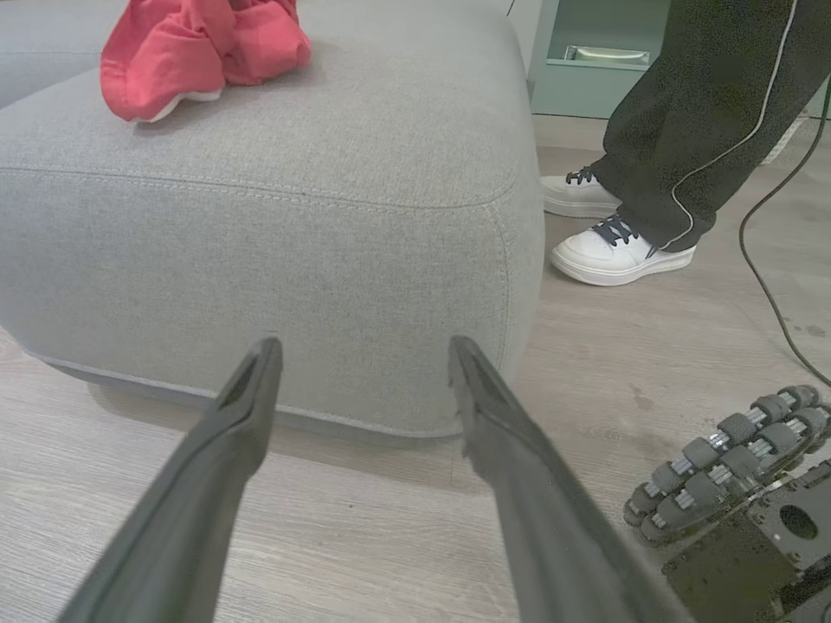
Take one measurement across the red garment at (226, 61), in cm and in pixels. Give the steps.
Real size ≈ 16.1 cm
Opposite edges: (100, 61), (308, 61)
Size in the image = 308 - 100 = 208 px
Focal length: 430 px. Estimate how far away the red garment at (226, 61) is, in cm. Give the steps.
Depth = focal length · real size / size in the image = 430 · 16.1 / 208 = 33.3 cm
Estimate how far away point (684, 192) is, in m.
0.671
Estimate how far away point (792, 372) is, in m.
0.610
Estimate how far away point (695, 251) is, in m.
0.841
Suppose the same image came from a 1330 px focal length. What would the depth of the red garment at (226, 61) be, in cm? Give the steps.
Depth = focal length · real size / size in the image = 1330 · 16.1 / 208 = 102.9 cm
